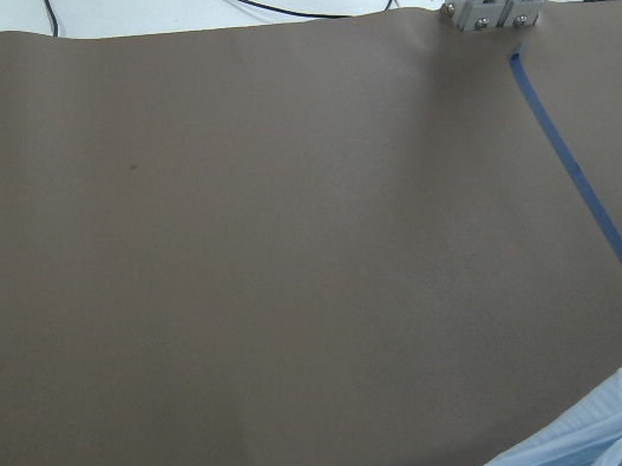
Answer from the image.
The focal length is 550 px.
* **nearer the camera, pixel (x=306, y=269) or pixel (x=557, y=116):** pixel (x=306, y=269)
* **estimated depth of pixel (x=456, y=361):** 285 millimeters
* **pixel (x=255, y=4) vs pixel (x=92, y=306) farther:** pixel (x=255, y=4)
